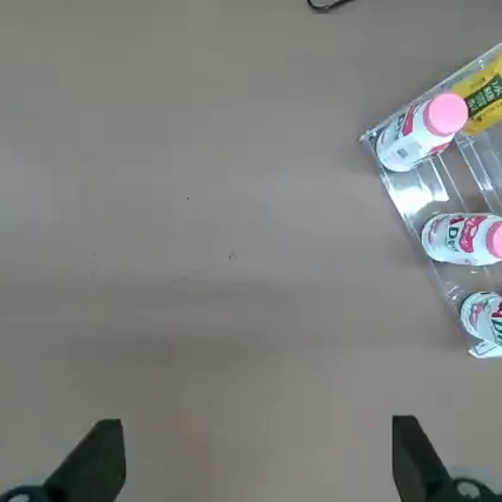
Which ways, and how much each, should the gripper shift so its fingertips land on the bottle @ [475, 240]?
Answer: 206 millimetres to the right / 38 millimetres up / 332 millimetres forward
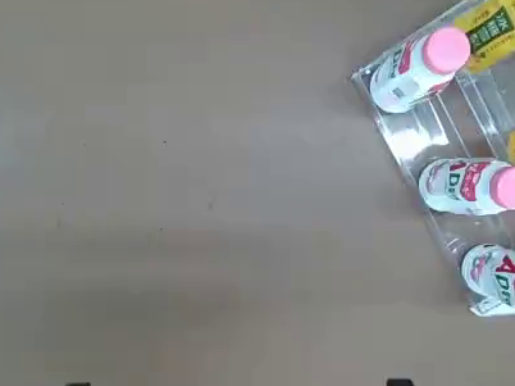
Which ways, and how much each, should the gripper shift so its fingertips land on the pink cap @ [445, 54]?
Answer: 161 millimetres to the right / 158 millimetres up / 303 millimetres forward
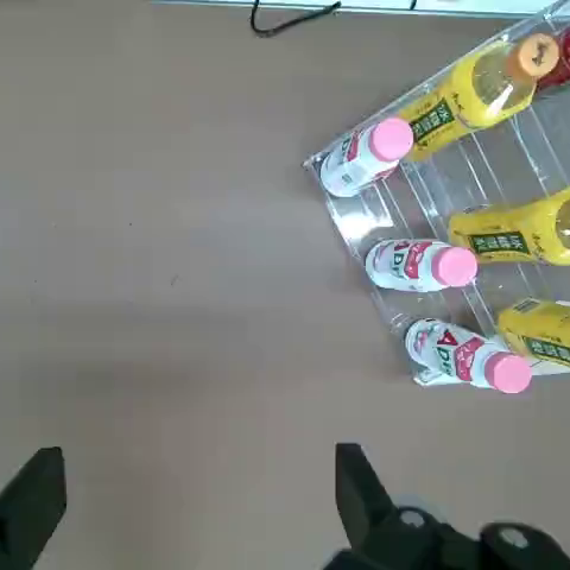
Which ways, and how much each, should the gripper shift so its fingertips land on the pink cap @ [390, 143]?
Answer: 160 millimetres to the right / 158 millimetres up / 302 millimetres forward
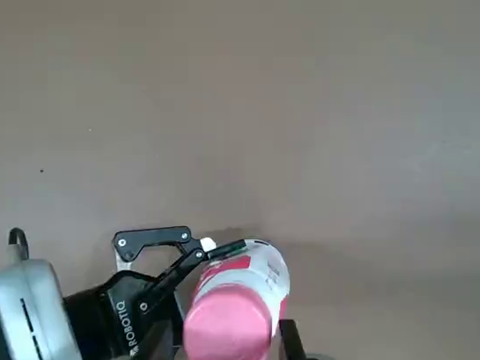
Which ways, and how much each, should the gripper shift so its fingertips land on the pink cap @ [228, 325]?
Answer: 1 millimetre to the right / 8 millimetres up / 10 millimetres back
